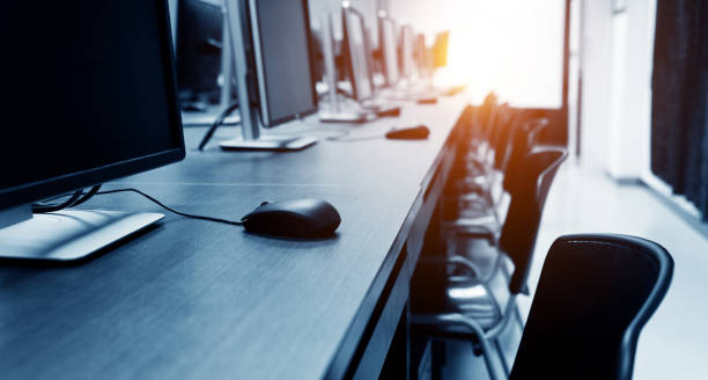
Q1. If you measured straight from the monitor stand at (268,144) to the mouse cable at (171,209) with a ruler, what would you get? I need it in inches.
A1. The actual distance between the monitor stand at (268,144) and the mouse cable at (171,209) is close to 20.7 inches.

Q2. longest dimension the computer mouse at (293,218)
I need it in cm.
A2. The real-world length of the computer mouse at (293,218) comes to approximately 11.0 centimeters.

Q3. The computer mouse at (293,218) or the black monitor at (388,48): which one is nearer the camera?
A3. Looking at the computer mouse at (293,218) and the black monitor at (388,48), the camera sits closer to the computer mouse.

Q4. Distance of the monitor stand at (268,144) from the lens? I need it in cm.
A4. The monitor stand at (268,144) is at a depth of 149.3 centimeters.

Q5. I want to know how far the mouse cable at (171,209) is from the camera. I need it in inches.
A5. The mouse cable at (171,209) has a depth from the camera of 38.7 inches.

